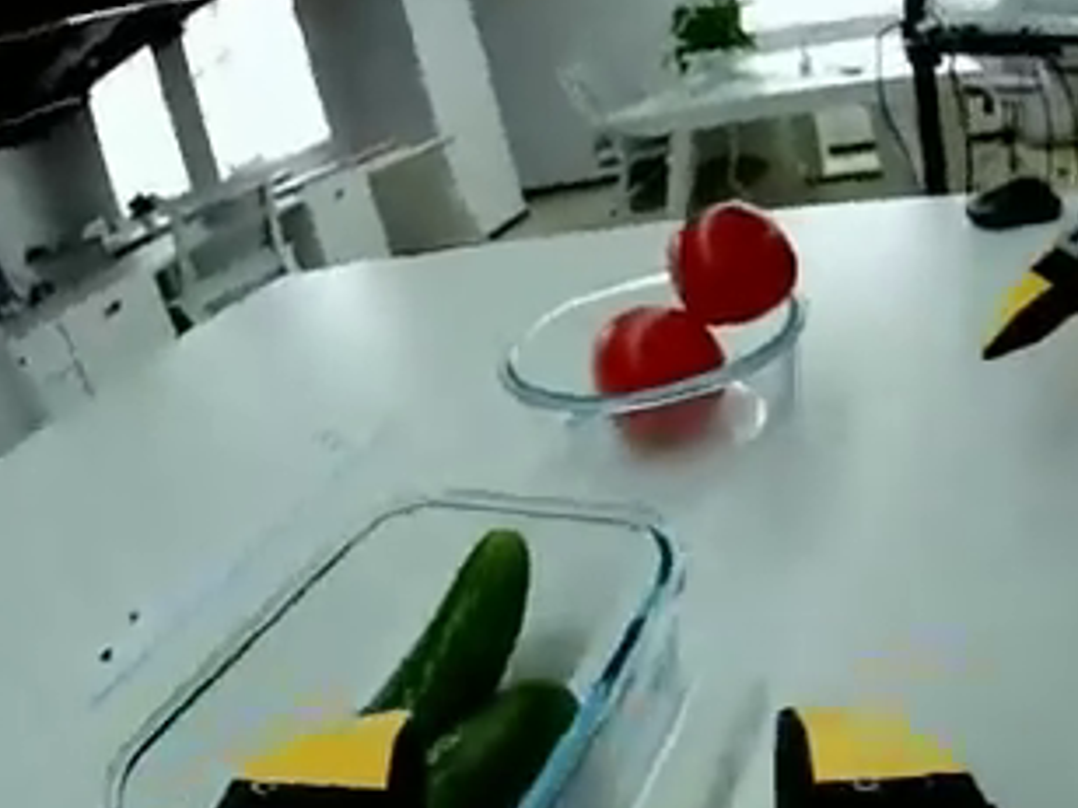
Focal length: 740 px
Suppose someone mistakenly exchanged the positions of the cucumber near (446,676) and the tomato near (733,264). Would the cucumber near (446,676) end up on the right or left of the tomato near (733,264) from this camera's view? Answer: right
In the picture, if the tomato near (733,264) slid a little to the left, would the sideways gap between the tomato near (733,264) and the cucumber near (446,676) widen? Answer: no
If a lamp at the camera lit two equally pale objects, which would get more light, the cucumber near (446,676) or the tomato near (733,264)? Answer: the cucumber
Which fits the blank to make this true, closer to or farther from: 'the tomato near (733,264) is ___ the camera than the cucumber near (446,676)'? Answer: farther from
